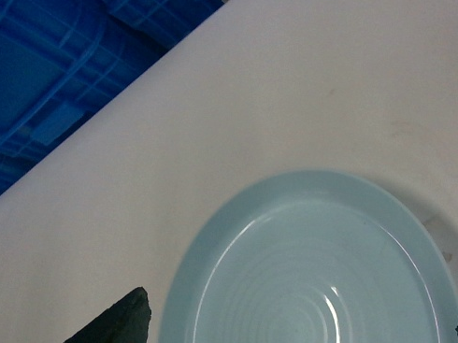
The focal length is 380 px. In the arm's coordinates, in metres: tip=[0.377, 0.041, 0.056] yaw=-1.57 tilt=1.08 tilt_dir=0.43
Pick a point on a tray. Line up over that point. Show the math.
Tray: at (310, 312)
Spot straight below the gripper: (416, 334)
Error right in the image ≈ -0.054 m
Error up in the image ≈ 0.014 m
Image right, in the arm's axes = (cos(yaw), sin(yaw)) = (cos(-1.57), sin(-1.57)) = (0.001, -1.000)
Image up, in the arm's axes = (-sin(yaw), cos(yaw)) = (1.000, 0.001)
Move = error right × image right + error up × image up = -0.054 × (0.001, -1.000) + 0.014 × (1.000, 0.001) = (0.014, 0.054) m
Goal = tip + move = (0.377, 0.041) + (0.014, 0.054) = (0.391, 0.095) m
Length of the move = √(0.014² + 0.054²) = 0.056 m
Lined up before the move (within 0.02 m)? 0.056 ≥ 0.02, so no
